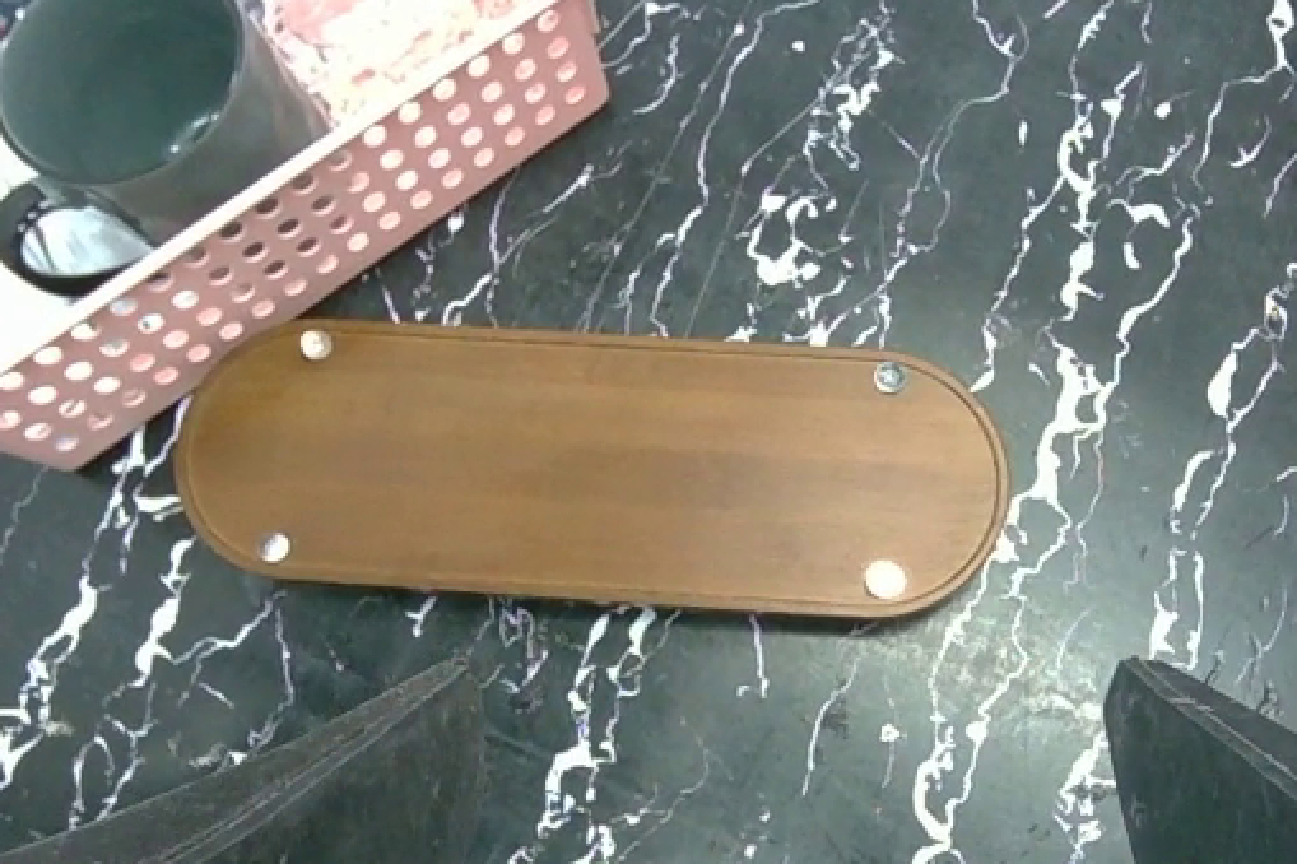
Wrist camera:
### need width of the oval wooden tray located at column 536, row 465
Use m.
0.099 metres

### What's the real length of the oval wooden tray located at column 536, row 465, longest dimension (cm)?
30.9 centimetres

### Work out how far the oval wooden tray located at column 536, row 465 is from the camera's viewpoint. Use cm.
40.6 centimetres

